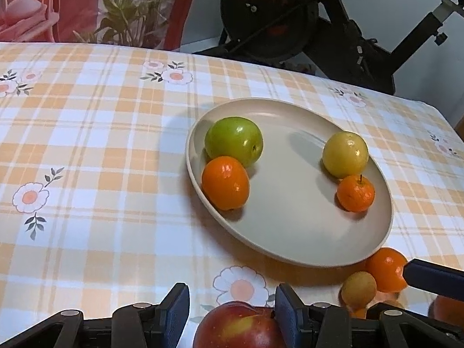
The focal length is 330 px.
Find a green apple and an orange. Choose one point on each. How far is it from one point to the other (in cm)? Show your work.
Green apple: at (236, 137), depth: about 25.7 cm
Orange: at (223, 179), depth: about 24.0 cm
Difference in the image plane: about 3.7 cm
Depth difference = 25.7 - 24.0 = 1.7 cm
Distance = sqrt(difference in the image plane^2 + depth difference^2) = sqrt(3.7^2 + 1.7^2) = 4.1 cm
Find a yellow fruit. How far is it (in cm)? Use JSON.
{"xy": [346, 153], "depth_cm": 29.4}
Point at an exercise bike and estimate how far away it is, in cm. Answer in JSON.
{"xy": [270, 14], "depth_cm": 116.4}
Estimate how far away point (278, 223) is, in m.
0.27
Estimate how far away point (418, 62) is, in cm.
113.1
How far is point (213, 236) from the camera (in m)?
0.25
